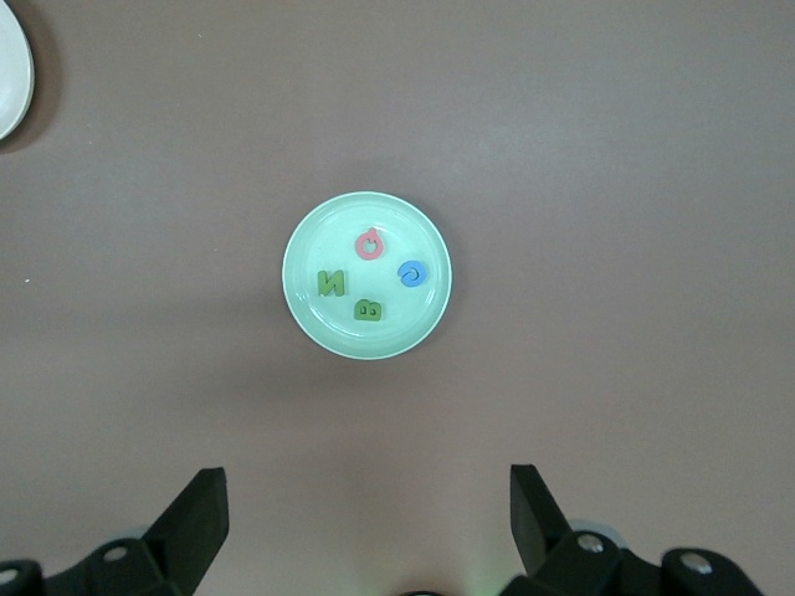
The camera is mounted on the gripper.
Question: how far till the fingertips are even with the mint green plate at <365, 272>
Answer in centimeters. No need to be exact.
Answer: 43

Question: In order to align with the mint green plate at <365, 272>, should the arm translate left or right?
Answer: left

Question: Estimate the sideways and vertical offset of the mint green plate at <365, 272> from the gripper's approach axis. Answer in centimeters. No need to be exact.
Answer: 3 left, 4 up

